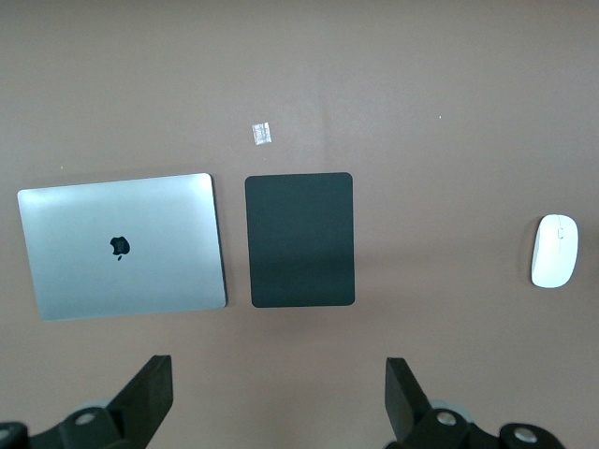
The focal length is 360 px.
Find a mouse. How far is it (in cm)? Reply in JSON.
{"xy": [553, 251], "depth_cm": 53.5}
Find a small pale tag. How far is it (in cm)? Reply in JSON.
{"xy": [261, 133], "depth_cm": 54.2}
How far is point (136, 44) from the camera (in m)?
0.529
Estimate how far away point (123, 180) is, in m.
0.555
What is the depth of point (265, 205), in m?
0.555
